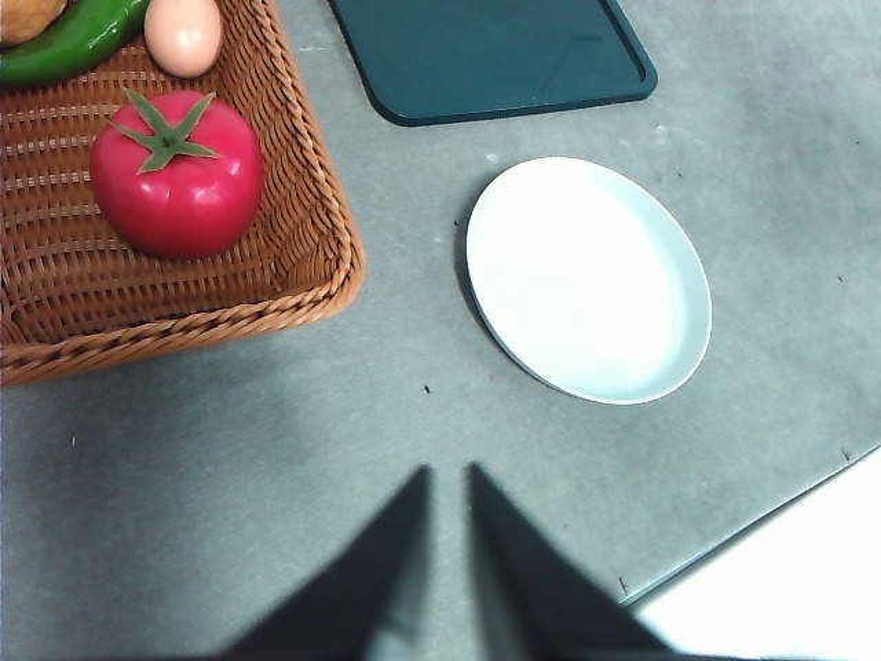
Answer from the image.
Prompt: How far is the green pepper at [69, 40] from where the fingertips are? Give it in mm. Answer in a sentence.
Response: Right now, the green pepper at [69, 40] is 359 millimeters from the gripper tips.

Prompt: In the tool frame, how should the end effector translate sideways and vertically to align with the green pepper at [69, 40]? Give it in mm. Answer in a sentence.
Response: The sideways and vertical offset from the gripper's axis to the green pepper at [69, 40] is 211 millimeters left and 100 millimeters up.

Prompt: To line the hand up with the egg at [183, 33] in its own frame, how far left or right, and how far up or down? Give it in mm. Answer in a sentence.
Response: The alignment correction needed for the egg at [183, 33] in the gripper's frame is 153 millimeters left and 105 millimeters up.

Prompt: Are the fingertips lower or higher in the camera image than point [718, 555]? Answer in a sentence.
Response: The fingertips are higher in the camera image.

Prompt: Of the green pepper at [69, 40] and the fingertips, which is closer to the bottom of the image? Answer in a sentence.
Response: The fingertips are closer to the bottom edge than the green pepper at [69, 40].

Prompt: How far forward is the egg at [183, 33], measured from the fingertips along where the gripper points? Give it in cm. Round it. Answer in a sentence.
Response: In the pointing direction, the distance still to close between the jaws and the egg at [183, 33] is 29 centimeters.

